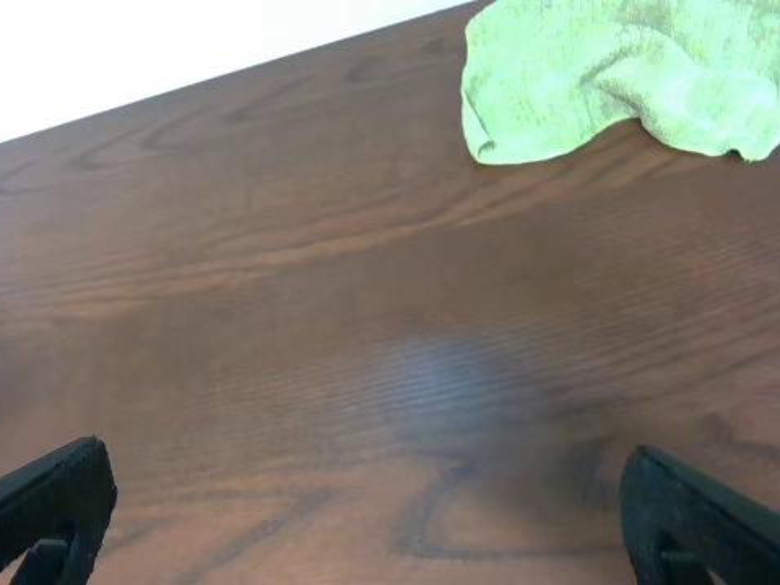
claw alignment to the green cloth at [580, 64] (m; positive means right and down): 0.171, -0.062
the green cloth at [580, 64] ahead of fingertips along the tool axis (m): 0.379
